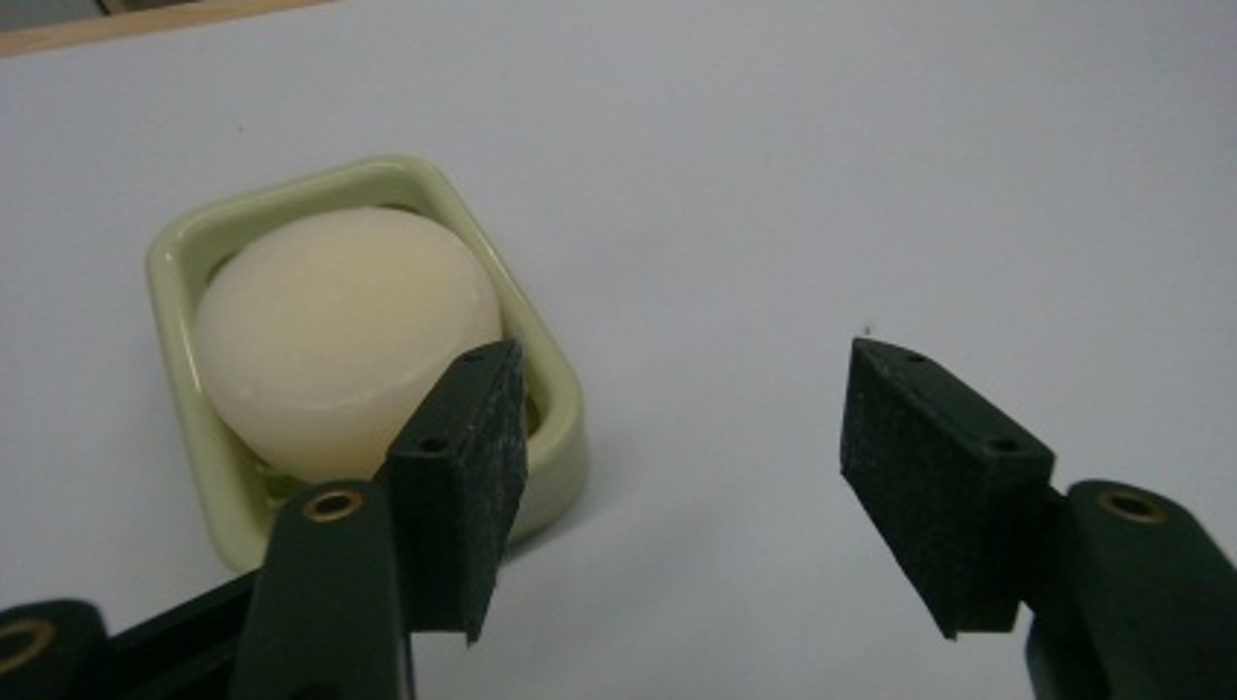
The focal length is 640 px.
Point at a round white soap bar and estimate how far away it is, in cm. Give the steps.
Pixel: (348, 301)
Edge pixels: (240, 433), (433, 223)
Size in the image = sqrt((433 - 240)^2 + (433 - 223)^2) = 285 px
Actual size: about 6.4 cm
Distance from the camera = focal length * actual size / size in the image = 640 * 6.4 / 285 = 14.4 cm
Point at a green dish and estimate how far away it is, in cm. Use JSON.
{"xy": [246, 488], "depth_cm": 13.8}
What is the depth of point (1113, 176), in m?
0.27
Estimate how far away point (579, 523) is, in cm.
16.6
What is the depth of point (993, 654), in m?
0.15
